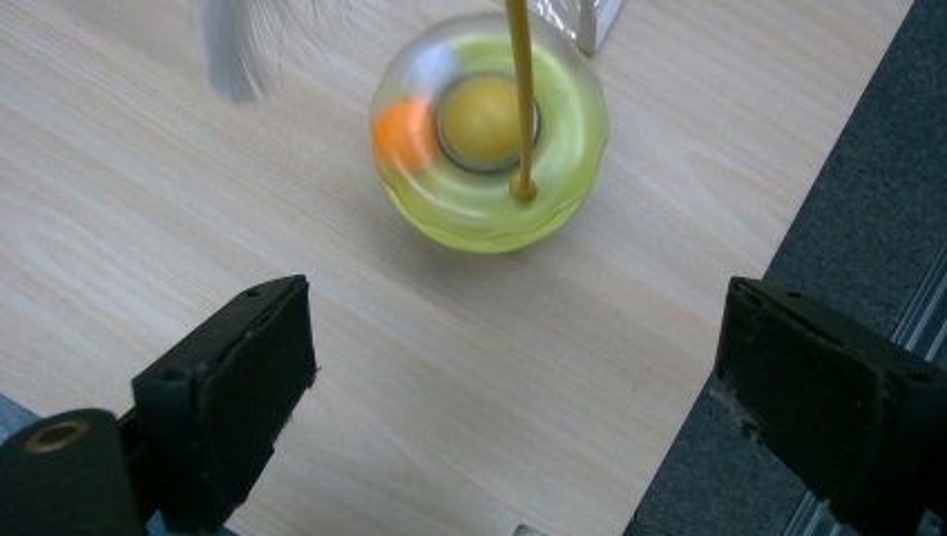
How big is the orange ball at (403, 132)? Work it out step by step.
Real size ≈ 2.5 cm
Edges: (398, 104), (410, 170)
Size in pixels = √((410 − 398)² + (170 − 104)²) = 67 px
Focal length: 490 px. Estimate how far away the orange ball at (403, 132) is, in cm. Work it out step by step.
Distance = focal length × real size / size in pixels = 490 × 2.5 / 67 = 18.3 cm
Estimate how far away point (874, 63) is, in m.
0.24
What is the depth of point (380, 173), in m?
0.18
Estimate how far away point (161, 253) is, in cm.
21.8
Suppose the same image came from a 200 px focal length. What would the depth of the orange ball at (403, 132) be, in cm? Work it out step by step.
Distance = focal length × real size / size in pixels = 200 × 2.5 / 67 = 7.5 cm
